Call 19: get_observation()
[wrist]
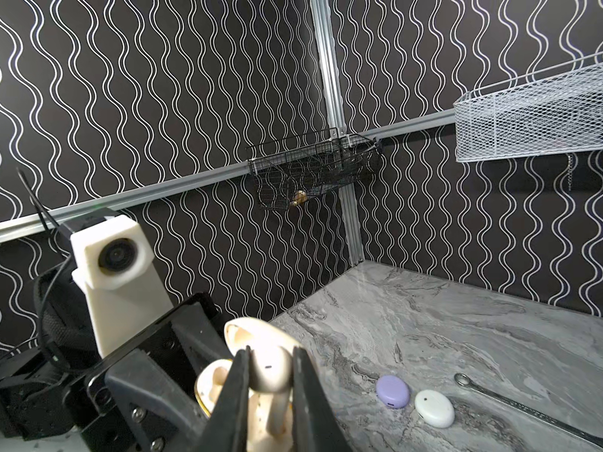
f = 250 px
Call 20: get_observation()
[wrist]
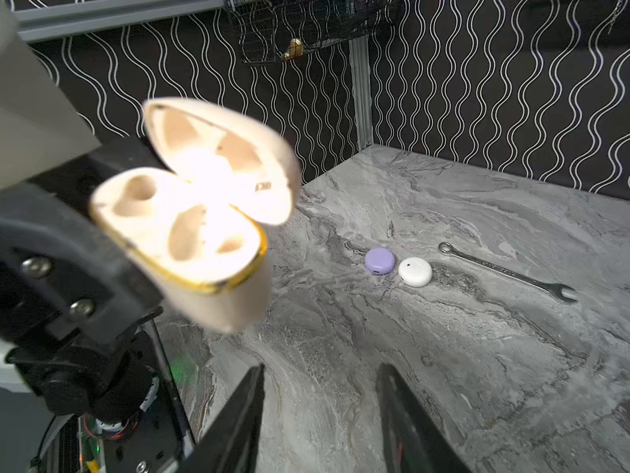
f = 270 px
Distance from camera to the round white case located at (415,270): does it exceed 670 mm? No.
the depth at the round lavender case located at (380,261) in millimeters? 428 mm.
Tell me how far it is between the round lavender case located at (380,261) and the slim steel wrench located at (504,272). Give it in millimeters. 180 mm.
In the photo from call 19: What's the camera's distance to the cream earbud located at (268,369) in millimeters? 84 mm.
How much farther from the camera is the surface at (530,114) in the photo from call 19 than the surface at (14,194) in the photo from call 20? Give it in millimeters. 360 mm.
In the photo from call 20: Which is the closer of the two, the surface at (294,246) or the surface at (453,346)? The surface at (453,346).
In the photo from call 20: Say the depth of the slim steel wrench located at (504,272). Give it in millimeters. 385 mm.
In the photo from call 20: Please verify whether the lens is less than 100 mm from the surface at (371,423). No.
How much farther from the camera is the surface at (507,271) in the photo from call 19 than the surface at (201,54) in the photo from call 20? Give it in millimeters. 149 mm.
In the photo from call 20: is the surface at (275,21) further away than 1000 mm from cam No.
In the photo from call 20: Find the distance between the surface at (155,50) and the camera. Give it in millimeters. 462 mm.
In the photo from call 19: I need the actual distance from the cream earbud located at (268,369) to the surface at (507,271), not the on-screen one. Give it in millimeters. 751 mm.
